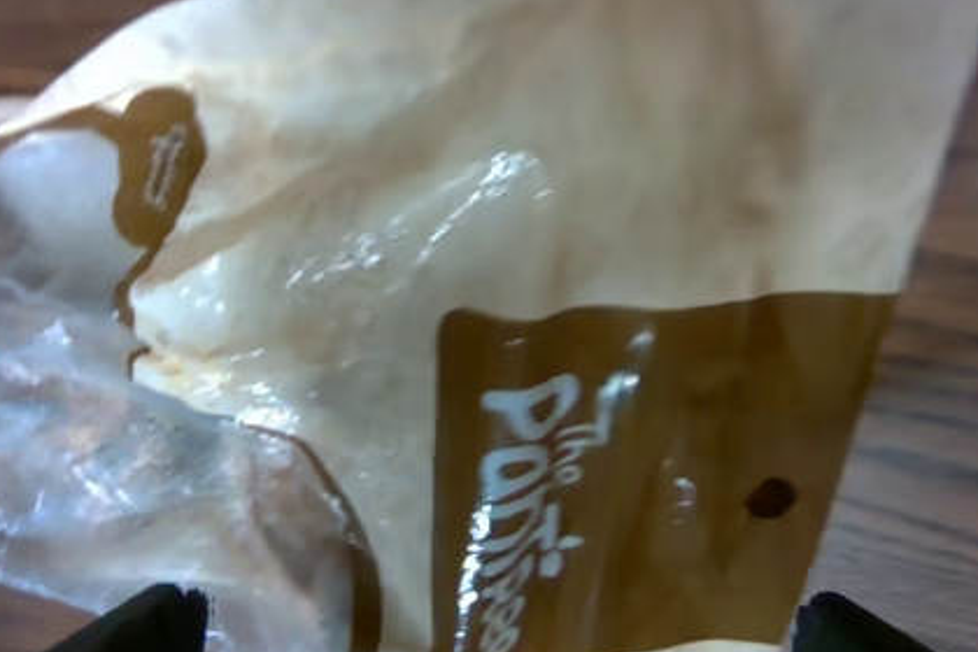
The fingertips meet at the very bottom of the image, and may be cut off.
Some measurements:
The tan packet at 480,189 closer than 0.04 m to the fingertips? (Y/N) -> N
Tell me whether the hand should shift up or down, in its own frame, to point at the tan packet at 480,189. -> up
